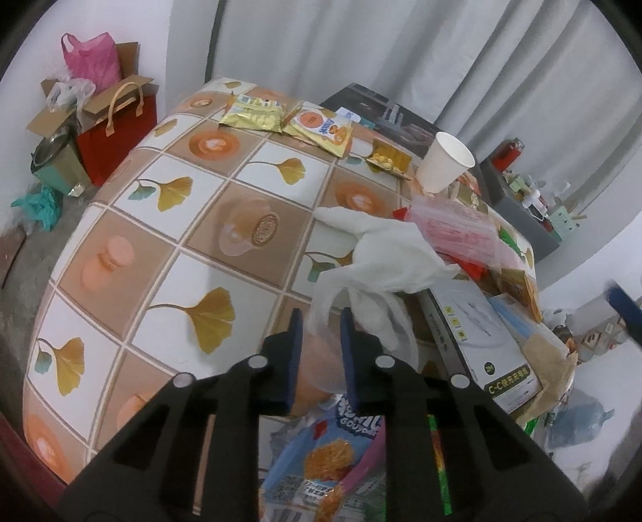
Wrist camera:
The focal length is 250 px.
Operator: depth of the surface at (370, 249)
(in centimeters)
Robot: I'd estimate 20.8 cm.
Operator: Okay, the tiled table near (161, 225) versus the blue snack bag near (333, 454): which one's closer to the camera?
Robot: The blue snack bag is nearer the lens.
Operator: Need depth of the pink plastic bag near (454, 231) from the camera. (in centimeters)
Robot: Maybe 25.1 cm.
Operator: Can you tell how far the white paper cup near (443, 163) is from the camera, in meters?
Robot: About 0.300 m from the camera.
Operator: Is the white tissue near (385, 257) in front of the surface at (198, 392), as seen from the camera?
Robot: no
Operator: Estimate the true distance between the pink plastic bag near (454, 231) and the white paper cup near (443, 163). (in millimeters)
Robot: Looks like 116 mm.
